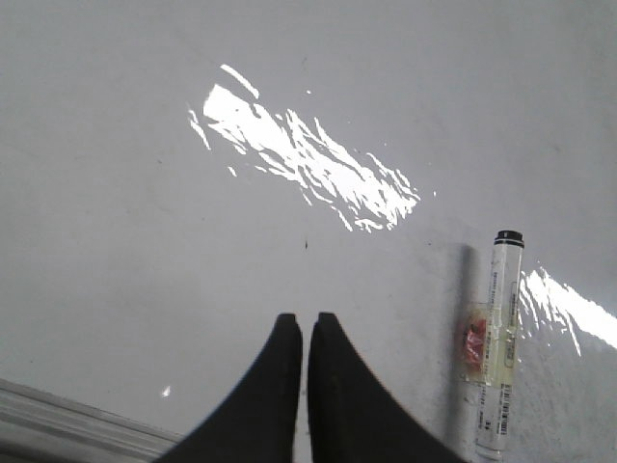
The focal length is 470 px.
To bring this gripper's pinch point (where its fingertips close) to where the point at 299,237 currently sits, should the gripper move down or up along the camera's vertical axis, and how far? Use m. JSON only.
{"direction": "up", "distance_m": 0.021}

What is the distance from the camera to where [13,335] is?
167 mm

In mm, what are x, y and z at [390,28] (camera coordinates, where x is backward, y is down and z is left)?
(-277, -106, -47)

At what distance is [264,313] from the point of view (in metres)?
0.214

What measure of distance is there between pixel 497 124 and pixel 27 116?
26.5cm

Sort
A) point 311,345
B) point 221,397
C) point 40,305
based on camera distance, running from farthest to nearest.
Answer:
point 221,397 → point 40,305 → point 311,345

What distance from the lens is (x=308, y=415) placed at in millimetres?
109

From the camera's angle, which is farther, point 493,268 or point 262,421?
point 493,268

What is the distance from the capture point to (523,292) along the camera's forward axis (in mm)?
304

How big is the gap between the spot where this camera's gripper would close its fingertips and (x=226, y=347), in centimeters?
9.7

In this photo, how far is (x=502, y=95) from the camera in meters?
0.319

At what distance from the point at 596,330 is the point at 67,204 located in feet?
1.119

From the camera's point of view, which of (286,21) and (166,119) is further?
(286,21)

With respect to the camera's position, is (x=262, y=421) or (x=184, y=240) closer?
(x=262, y=421)

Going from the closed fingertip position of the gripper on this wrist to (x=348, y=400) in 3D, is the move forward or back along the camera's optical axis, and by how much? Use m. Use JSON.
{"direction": "back", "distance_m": 0.040}

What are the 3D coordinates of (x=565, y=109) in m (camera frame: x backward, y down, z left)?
(-0.353, -0.076, -0.189)

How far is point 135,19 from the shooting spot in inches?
8.01

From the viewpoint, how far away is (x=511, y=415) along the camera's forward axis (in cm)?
28.3

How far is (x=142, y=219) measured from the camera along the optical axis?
19.4 cm

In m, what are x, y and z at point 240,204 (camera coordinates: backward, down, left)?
(-0.216, -0.003, 0.031)

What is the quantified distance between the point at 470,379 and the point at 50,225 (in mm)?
219

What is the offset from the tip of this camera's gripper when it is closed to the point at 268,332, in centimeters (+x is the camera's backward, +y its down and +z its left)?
(-9.7, 2.1, 1.8)

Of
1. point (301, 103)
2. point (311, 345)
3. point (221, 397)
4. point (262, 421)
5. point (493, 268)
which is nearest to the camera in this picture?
point (262, 421)

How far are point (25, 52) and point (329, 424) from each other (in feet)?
0.585

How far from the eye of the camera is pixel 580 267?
0.336m

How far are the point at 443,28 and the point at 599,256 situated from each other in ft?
0.658
